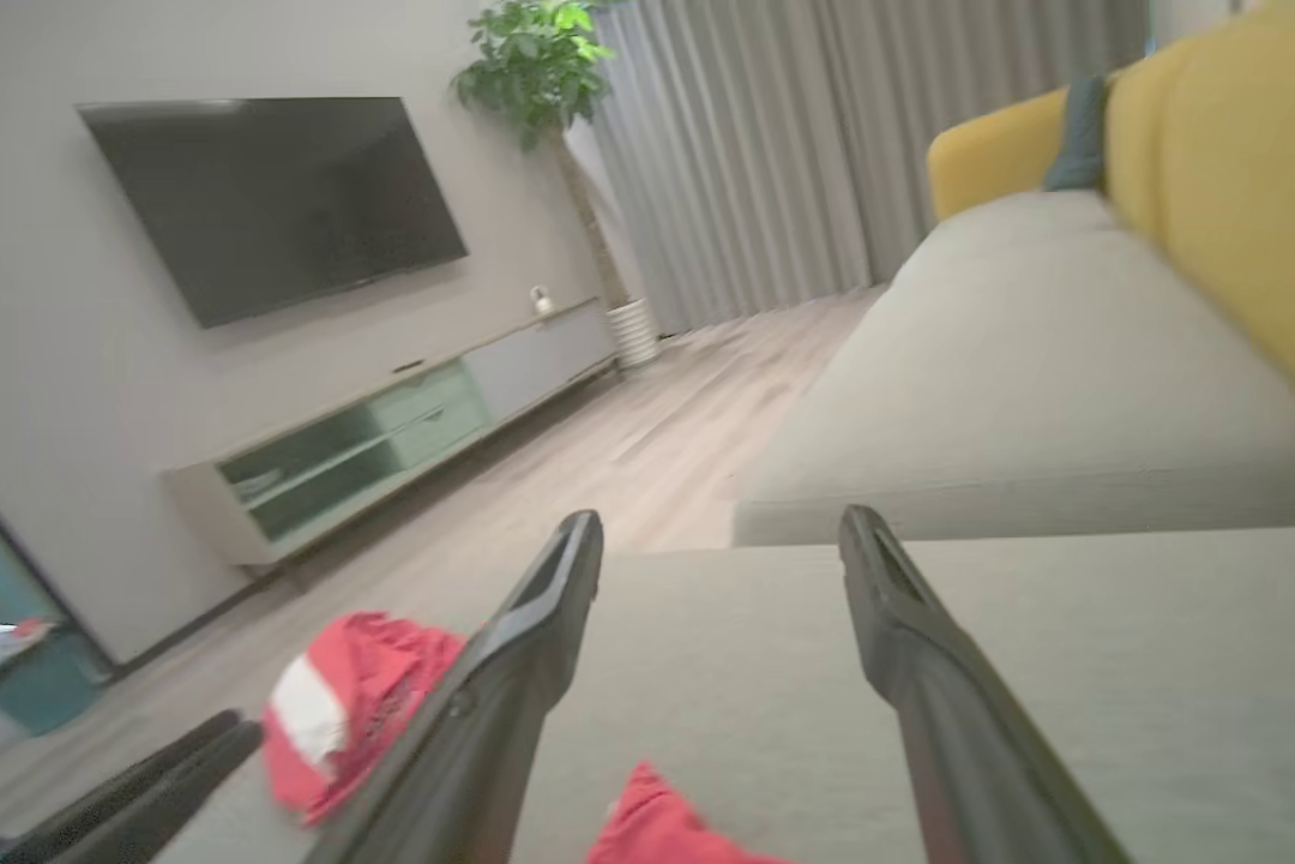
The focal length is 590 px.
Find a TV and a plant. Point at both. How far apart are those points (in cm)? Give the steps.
TV: at (283, 193), depth: about 216.3 cm
Plant: at (534, 79), depth: about 301.8 cm
Difference in the image plane: about 121.3 cm
Depth difference = 301.8 - 216.3 = 85.5 cm
Straight-line distance = sqrt(difference in the image plane^2 + depth difference^2) = sqrt(121.3^2 + 85.5^2) = 148.4 cm
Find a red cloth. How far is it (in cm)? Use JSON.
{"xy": [353, 688], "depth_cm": 41.1}
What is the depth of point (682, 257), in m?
4.092
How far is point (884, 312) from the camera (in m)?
1.201
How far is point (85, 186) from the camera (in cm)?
172.9
